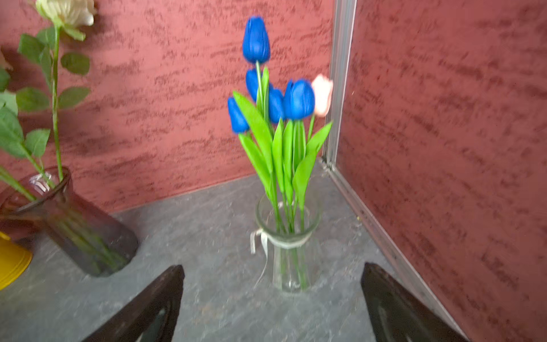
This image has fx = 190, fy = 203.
Is the gripper lined up with the blue tulip near x=255, y=39 to within 5 cm?
(A) Yes
(B) No
-> B
How much space is there between your fingertips and the stem near x=57, y=27?
(A) 140 cm
(B) 44 cm
(C) 25 cm
(D) 78 cm
-> B
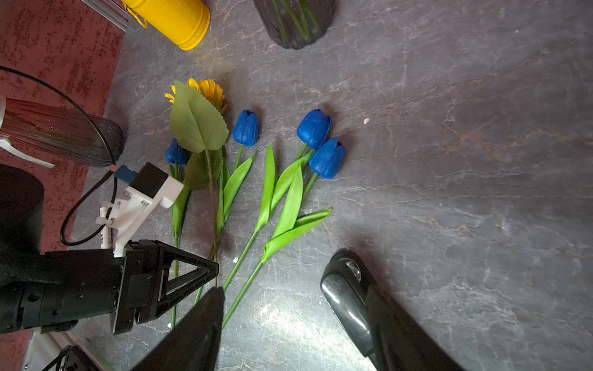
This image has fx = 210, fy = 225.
How much space is there between your fingertips and the blue tulip near x=316, y=124?
(A) 33 cm
(B) 18 cm
(C) 6 cm
(D) 10 cm
-> B
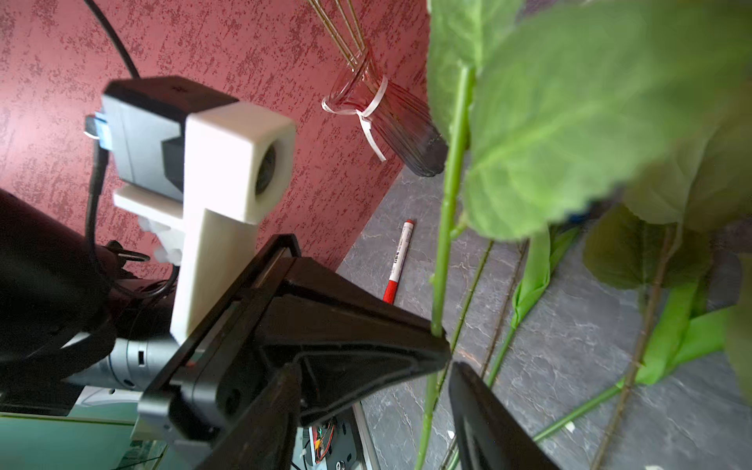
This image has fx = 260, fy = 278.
How much space is there between your fingertips and the red-capped marker?
(A) 38 cm
(B) 19 cm
(C) 10 cm
(D) 75 cm
-> A
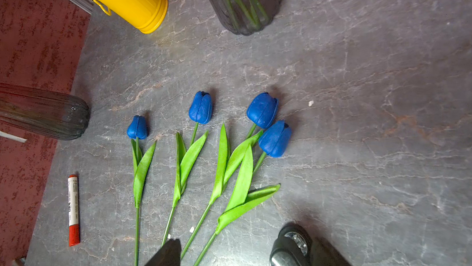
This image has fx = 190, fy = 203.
How much space is there between your fingertips and the blue tulip near x=200, y=112?
(A) 14 cm
(B) 9 cm
(C) 22 cm
-> C
